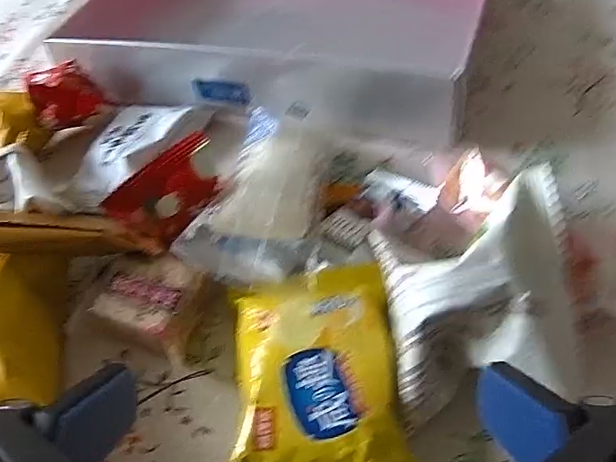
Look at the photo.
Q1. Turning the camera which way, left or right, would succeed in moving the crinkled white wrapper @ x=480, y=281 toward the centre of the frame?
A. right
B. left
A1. A

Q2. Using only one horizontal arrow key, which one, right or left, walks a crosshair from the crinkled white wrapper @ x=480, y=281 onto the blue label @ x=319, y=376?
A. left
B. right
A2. A

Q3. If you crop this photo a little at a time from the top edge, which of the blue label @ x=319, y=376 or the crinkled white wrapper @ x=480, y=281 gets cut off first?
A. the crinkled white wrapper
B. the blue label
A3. A

